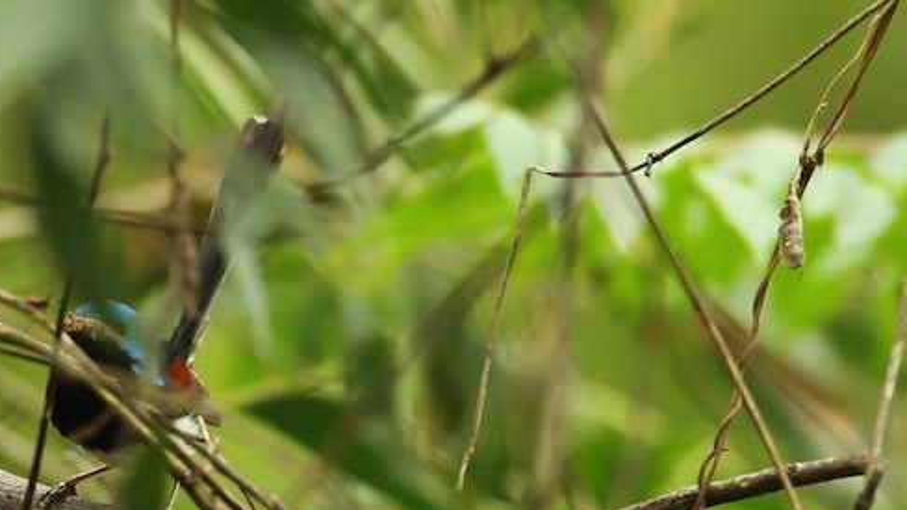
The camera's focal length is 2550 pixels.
### Give me the depth of the branch @ (713, 497). Reply in plain English.
Maybe 0.641m.

### Report the depth value at the bird @ (180, 345). Reply in plain English.
Roughly 0.747m.

### Distance of the surface at (45, 69) relative to the bird @ (180, 345)? Reply in plain English.
Straight line: 0.294m.

### I'd like the distance from the camera to the surface at (692, 191). Reply in plain English.
0.877m from the camera.

### What depth does the camera see the surface at (906, 154) at? Reply in plain English.
0.864m or so.

### Let me know the depth of the surface at (23, 76). Reply in plain English.
Approximately 0.460m.

### Can you tell how far the surface at (45, 69) is from the camera? Reply in plain English.
Looks like 0.458m.

